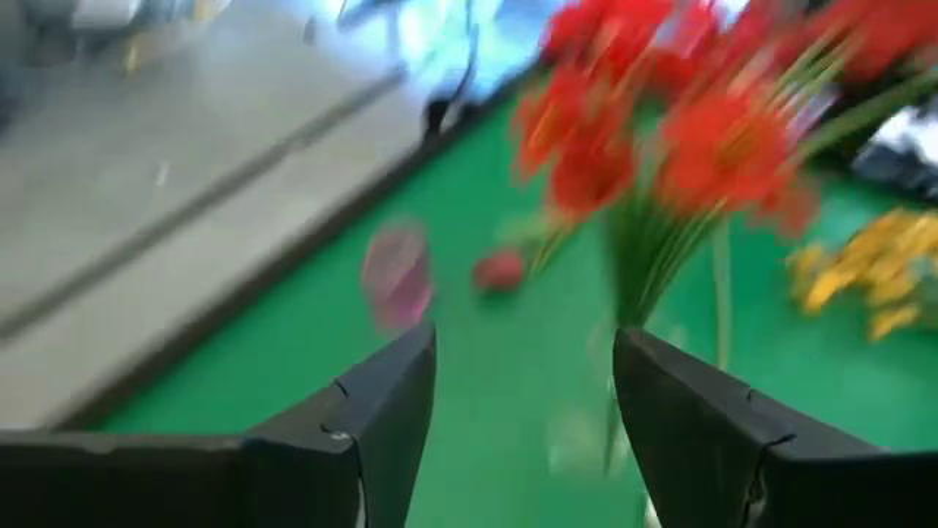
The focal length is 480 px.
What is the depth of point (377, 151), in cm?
198.2
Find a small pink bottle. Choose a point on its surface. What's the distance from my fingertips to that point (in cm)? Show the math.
Where the fingertips would meet: at (517, 351), depth ≈ 11.0 cm
Small pink bottle: at (396, 270), depth ≈ 36.2 cm
Forward = object depth - fingertip depth = 36.2 - 11.0 = 25.2 cm
Right of the fingertips ≈ -6.9 cm
Down from the fingertips ≈ -1.8 cm
Total distance = √(forward² + right² + down²) = √(25.2² + (-6.9)² + (-1.8)²) = 26.2 cm
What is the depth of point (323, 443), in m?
0.057
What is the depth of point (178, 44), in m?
2.540
